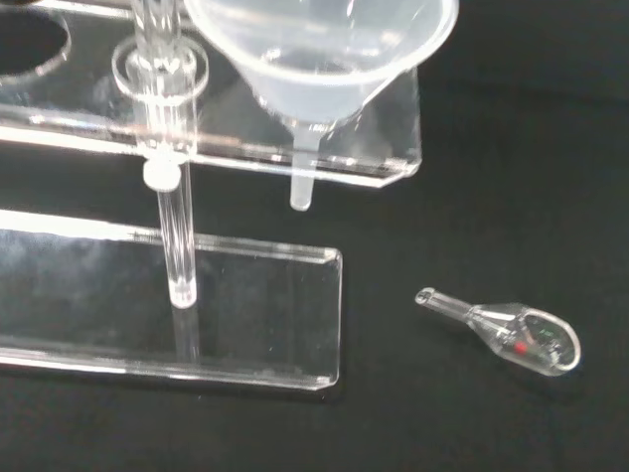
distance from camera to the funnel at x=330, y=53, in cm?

approx. 24.2cm

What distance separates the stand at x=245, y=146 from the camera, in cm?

approx. 21.5cm

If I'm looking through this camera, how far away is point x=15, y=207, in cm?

approx. 40.6cm

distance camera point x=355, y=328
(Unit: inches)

approx. 15.4in

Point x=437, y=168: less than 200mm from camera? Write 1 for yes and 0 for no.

0

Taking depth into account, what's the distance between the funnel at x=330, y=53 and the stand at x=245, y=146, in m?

approx. 0.058m

